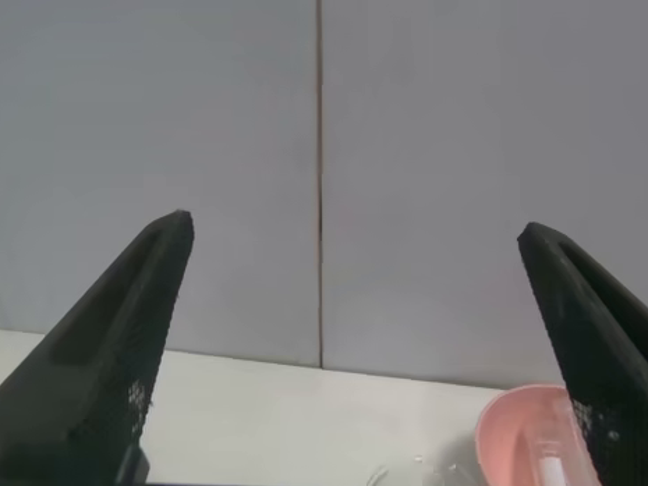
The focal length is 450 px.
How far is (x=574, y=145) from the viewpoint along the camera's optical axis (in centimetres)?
35.0

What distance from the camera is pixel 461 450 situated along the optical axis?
0.42 m

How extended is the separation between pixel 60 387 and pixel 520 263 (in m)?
0.40

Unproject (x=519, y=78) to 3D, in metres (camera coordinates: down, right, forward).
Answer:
(-0.120, 0.143, 0.333)

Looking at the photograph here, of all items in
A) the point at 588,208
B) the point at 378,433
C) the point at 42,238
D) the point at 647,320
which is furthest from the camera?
the point at 42,238

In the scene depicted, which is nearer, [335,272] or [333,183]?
[333,183]

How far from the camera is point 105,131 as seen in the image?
0.41m

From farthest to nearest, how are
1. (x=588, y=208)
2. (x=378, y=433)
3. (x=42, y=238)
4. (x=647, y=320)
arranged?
(x=42, y=238)
(x=378, y=433)
(x=588, y=208)
(x=647, y=320)

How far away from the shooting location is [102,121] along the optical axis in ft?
1.32

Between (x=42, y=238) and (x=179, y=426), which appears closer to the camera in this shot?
(x=179, y=426)

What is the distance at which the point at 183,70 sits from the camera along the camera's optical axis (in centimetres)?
36.8

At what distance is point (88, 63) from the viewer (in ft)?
1.24

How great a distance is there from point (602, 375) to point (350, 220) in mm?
329

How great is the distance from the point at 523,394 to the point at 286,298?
0.24 metres

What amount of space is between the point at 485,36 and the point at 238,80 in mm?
188

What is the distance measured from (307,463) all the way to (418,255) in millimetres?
215

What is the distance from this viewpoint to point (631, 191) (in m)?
0.36

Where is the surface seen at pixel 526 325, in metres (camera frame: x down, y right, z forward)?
(0.080, 0.197, 0.440)

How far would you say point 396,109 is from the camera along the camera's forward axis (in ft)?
1.17

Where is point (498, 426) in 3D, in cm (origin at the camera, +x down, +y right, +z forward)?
(15.6, 14.7, 37.9)

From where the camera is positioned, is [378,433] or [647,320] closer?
[647,320]

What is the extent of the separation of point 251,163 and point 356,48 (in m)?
0.13

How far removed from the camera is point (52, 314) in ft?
1.75
